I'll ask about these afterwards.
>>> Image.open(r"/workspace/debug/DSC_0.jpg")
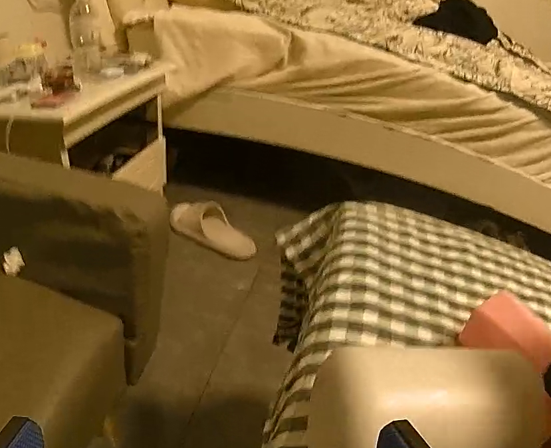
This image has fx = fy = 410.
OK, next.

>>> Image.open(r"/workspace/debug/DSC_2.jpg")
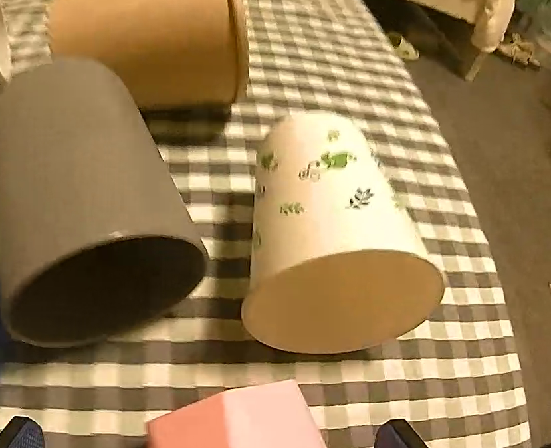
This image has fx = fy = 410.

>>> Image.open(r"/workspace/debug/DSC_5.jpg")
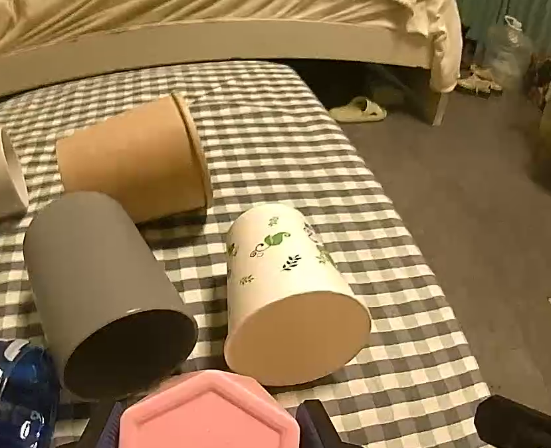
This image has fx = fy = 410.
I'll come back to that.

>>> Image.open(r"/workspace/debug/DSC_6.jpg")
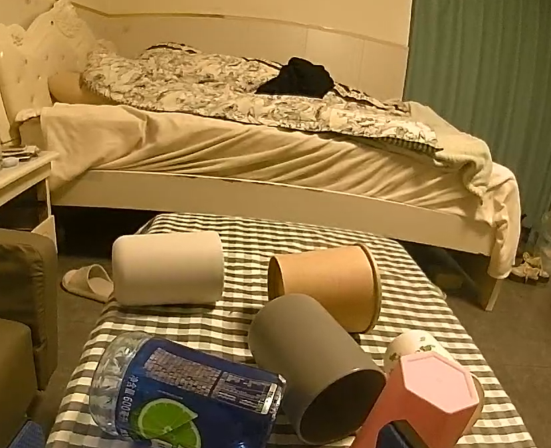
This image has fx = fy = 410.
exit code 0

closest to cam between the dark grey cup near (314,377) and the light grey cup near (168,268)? dark grey cup
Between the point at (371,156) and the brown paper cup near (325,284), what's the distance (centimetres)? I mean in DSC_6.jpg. 112.8
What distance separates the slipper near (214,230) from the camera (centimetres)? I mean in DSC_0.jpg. 113.8
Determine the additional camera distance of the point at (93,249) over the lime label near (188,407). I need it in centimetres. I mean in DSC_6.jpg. 134.6
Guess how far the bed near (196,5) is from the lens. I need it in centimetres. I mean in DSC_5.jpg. 109.0
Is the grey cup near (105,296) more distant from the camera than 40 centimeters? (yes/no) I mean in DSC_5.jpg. No
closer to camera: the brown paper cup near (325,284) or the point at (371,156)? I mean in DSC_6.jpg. brown paper cup near (325,284)
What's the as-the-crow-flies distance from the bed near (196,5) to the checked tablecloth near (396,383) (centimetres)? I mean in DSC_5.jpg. 118.9
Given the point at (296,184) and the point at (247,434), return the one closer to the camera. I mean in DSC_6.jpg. point at (247,434)
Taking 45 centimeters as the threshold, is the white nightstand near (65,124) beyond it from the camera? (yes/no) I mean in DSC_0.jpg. Yes
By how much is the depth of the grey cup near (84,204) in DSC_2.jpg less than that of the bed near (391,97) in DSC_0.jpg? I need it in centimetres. 93.8
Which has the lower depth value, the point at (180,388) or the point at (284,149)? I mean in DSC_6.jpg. point at (180,388)
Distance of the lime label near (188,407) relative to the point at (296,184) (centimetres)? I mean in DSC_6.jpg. 122.4
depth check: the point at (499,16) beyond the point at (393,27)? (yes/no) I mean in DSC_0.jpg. Yes
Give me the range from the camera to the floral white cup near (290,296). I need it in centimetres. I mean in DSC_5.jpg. 16.4
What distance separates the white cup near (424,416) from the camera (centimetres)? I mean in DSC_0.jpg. 13.4
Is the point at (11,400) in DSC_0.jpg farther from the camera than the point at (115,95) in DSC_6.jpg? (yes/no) No
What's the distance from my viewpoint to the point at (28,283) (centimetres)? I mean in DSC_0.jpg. 50.0
